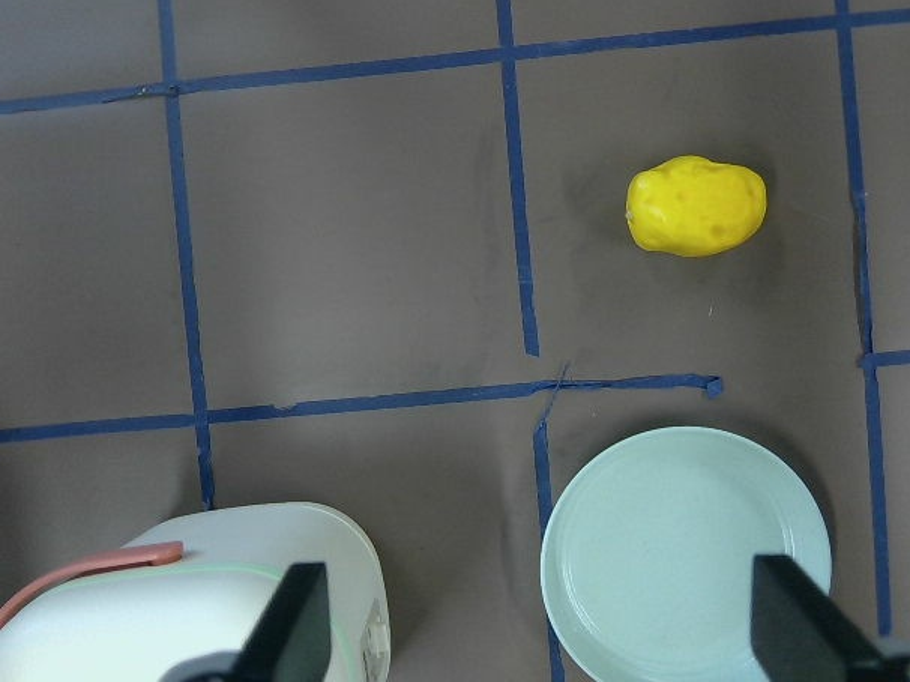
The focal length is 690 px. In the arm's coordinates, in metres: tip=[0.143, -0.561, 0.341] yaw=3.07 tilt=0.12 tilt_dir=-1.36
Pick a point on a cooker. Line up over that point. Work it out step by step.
Cooker: at (197, 601)
Going straight down, the gripper lands at: (519, 414)
Error right in the image: about -0.157 m
Error up in the image: about -0.068 m
Image right, in the arm's axes = (cos(yaw), sin(yaw)) = (cos(3.07), sin(3.07)) = (-0.997, 0.072)
Image up, in the arm's axes = (-sin(yaw), cos(yaw)) = (-0.072, -0.997)
Move = error right * image right + error up * image up = -0.157 * (-0.997, 0.072) + (-0.068) * (-0.072, -0.997) = (0.161, 0.056) m
Goal = tip + move = (0.143, -0.561) + (0.161, 0.056) = (0.304, -0.505) m
Length of the move = sqrt(0.161^2 + 0.056^2) = 0.170 m
Lined up before moving (within 0.02 m)? 0.170 >= 0.02, so no
